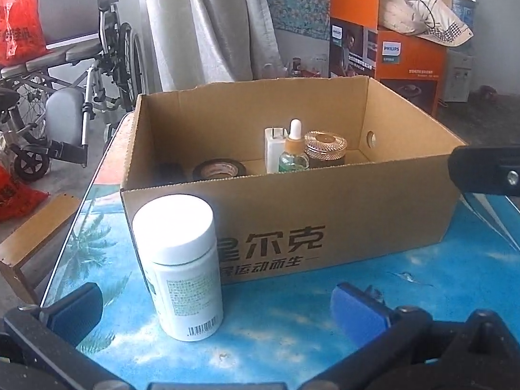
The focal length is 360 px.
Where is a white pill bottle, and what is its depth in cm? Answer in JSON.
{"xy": [175, 234], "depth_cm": 21.8}
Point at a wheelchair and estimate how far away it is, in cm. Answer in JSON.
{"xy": [46, 111], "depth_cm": 110.7}
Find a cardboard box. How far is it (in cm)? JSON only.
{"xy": [392, 199], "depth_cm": 28.5}
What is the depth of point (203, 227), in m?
0.220
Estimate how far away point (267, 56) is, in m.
1.515
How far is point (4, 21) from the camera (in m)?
1.097
